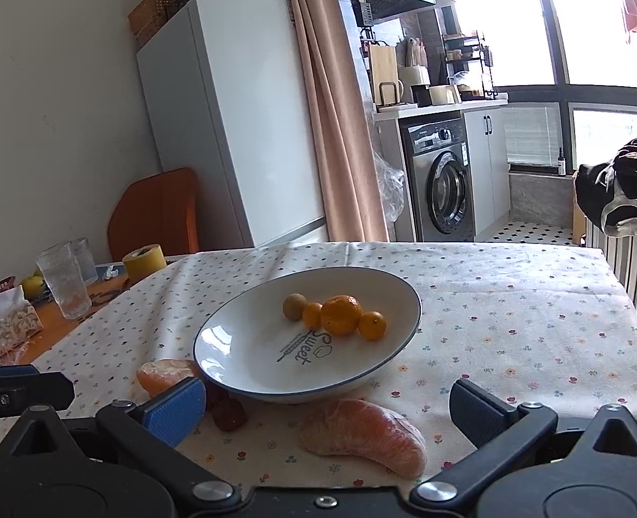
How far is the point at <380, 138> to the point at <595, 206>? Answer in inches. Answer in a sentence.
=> A straight line from the point at <380, 138> to the point at <595, 206> would be 39.0 inches long.
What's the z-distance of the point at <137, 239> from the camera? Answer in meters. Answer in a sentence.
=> From the viewpoint of this photo, the point at <137, 239> is 1.312 meters away.
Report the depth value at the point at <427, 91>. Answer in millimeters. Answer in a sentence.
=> The estimated depth of the point at <427, 91> from the camera is 1871 millimeters.
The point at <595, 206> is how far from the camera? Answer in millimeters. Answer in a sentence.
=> The camera sees the point at <595, 206> at a depth of 918 millimeters.
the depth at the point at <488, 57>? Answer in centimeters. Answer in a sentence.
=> The point at <488, 57> has a depth from the camera of 227.2 centimeters.
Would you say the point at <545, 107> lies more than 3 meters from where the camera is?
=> No
